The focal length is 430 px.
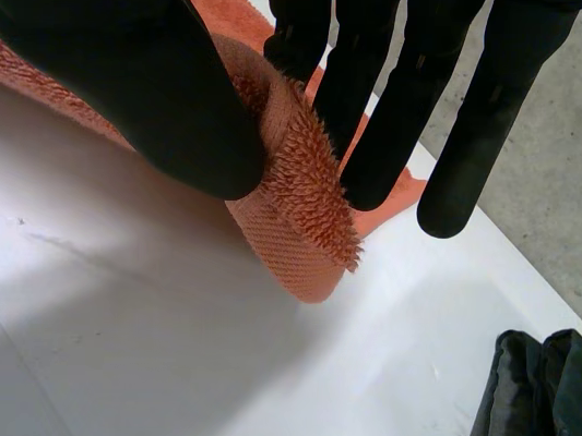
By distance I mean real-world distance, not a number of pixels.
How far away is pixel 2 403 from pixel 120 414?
3.3cm

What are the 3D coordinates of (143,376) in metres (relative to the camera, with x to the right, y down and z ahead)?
(-0.051, 0.055, 0.151)

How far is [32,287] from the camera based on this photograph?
14.9cm

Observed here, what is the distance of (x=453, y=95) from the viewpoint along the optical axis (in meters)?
0.559

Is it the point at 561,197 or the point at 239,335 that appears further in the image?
the point at 561,197

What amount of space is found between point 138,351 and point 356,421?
0.104 metres

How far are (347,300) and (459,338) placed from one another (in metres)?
0.104

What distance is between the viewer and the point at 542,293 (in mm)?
495

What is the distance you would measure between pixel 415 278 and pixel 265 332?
156mm

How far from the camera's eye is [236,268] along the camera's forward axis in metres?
0.207

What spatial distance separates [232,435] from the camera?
15.6 cm

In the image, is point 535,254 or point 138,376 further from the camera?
point 535,254

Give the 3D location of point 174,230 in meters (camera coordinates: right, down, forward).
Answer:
(-0.053, 0.006, 0.199)

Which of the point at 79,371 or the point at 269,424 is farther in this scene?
the point at 269,424

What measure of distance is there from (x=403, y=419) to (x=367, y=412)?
0.085 ft

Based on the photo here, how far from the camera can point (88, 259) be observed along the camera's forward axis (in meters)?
0.166

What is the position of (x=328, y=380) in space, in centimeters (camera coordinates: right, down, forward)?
(1.7, 7.6, 19.9)

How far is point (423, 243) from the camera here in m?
0.363

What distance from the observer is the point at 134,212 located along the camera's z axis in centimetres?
19.3

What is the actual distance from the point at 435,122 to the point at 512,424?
16.65 inches

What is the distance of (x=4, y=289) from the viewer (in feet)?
0.471

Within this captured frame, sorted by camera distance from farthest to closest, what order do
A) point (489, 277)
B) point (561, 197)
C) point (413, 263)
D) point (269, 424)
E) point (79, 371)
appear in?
point (561, 197), point (489, 277), point (413, 263), point (269, 424), point (79, 371)

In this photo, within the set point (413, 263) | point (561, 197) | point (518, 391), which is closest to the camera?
point (518, 391)
